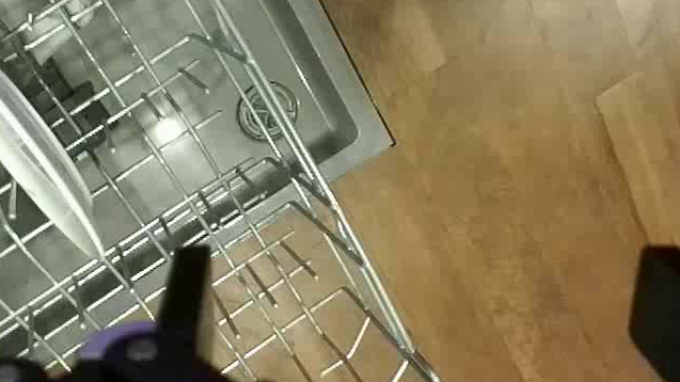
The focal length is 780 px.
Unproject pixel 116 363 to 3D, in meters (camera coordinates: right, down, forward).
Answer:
(-0.032, 0.025, 0.110)

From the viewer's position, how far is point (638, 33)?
1448 millimetres

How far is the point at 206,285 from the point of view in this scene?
137 millimetres

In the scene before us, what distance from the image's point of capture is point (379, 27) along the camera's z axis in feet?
4.203

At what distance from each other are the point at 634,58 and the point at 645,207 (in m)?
0.299

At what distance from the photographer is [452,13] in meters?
1.315

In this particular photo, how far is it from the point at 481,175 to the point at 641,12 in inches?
15.86

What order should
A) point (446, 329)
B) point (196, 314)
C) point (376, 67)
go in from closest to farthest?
point (196, 314)
point (376, 67)
point (446, 329)

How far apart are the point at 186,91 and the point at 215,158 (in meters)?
0.099

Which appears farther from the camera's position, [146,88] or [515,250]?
[515,250]

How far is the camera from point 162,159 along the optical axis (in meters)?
1.013

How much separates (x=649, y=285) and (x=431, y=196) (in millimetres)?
1244

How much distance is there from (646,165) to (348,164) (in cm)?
73.8

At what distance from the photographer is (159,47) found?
99.6 centimetres

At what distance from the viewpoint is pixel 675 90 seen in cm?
151.1

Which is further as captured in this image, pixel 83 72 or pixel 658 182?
pixel 658 182

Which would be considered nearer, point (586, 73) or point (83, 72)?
point (83, 72)

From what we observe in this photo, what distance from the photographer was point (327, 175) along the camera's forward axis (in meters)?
1.060

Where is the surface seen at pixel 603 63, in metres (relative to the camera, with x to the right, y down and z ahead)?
(0.467, -0.228, 1.441)

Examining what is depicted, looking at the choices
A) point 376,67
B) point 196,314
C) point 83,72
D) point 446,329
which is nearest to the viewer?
point 196,314

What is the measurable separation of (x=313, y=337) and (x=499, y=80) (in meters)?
0.558

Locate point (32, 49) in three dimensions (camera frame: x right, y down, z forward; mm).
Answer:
(-381, -176, 947)

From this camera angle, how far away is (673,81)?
4.936ft
